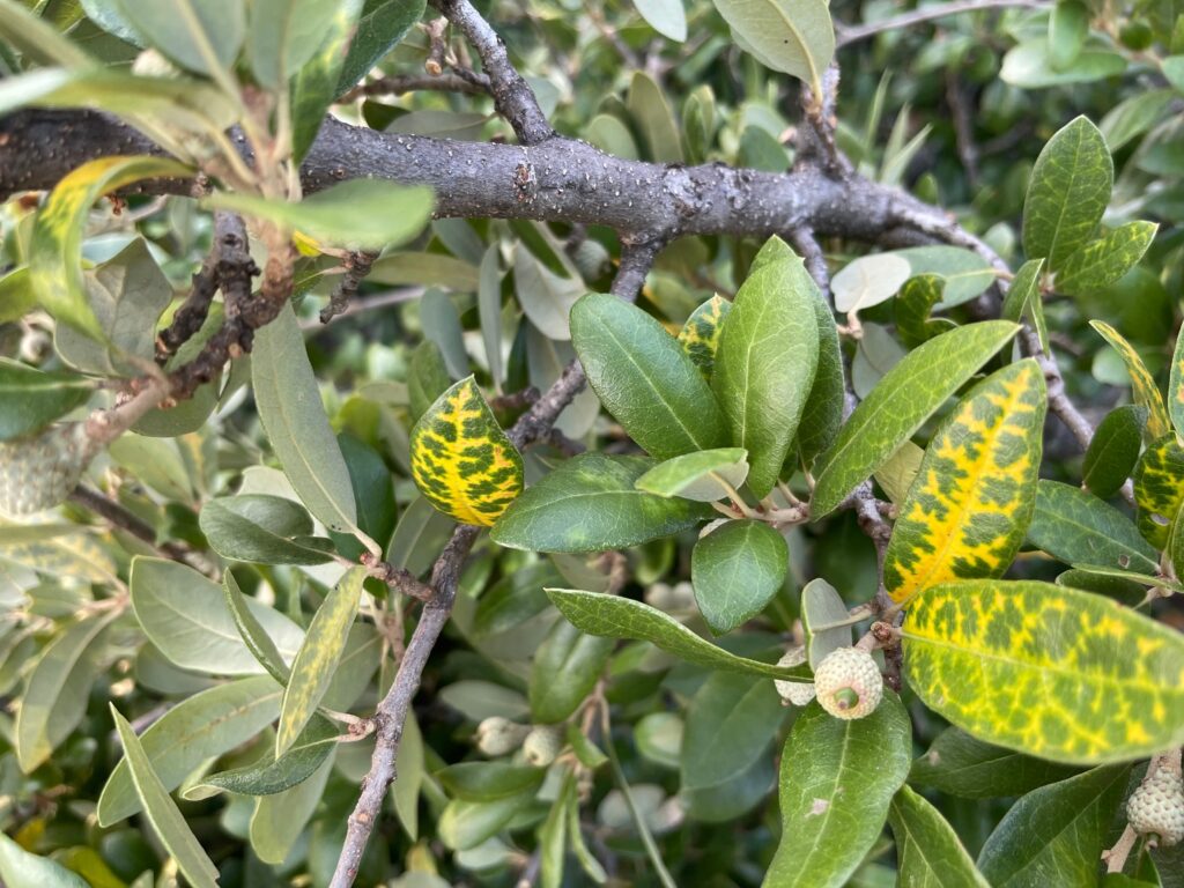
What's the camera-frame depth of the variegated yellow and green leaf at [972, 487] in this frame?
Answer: ~19.4 centimetres
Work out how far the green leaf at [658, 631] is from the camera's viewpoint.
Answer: ~20.2 centimetres
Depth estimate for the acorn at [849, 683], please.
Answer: ~19.7 centimetres
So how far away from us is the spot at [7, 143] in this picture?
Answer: ~19.6 centimetres
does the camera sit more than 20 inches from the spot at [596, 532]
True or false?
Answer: False
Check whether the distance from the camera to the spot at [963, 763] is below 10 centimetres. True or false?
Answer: False
